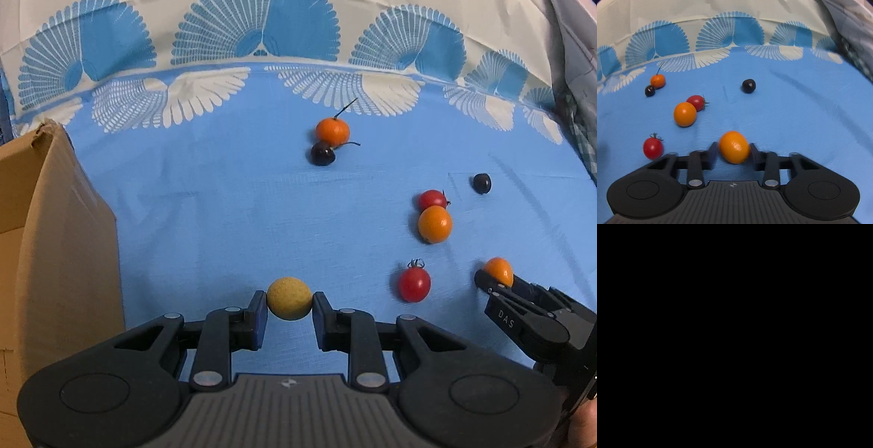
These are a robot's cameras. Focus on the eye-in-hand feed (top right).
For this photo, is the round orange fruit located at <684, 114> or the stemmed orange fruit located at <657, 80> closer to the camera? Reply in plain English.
It's the round orange fruit.

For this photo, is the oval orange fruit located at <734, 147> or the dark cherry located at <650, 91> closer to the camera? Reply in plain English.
It's the oval orange fruit.

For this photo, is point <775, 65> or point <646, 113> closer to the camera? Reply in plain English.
It's point <646, 113>.

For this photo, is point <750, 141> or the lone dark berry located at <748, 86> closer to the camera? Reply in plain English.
It's point <750, 141>.

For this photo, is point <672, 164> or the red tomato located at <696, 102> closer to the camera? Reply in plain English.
It's point <672, 164>.

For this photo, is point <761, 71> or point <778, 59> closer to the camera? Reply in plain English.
It's point <761, 71>.

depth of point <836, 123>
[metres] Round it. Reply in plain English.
The depth is 0.18 m.

